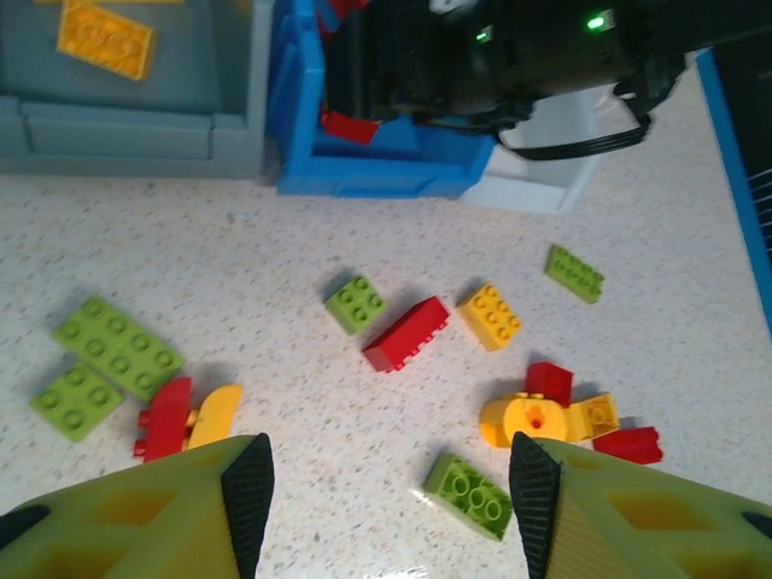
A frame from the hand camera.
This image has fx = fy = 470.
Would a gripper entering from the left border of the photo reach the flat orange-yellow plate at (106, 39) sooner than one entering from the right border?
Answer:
yes
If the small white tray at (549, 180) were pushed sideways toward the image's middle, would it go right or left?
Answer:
left
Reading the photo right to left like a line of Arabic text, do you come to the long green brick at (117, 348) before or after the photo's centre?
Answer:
after
